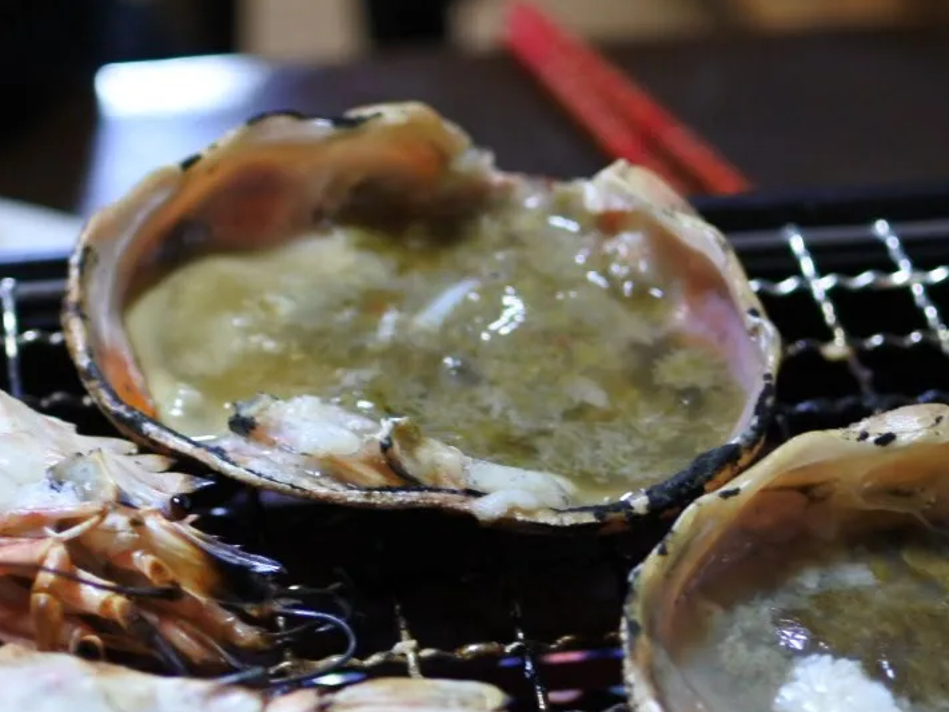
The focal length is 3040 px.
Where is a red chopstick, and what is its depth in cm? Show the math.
Location: (614, 104)
Opposite edges: (506, 18), (729, 195)
Apparent span = sqrt((729 - 506)**2 + (195 - 18)**2) = 285 px
Actual span ~ 5.4 cm
Depth = focal length * actual span / apparent span = 3040 * 5.4 / 285 = 57.6 cm
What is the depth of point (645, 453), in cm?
42.7
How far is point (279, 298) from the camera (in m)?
0.45
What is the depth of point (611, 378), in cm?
44.1
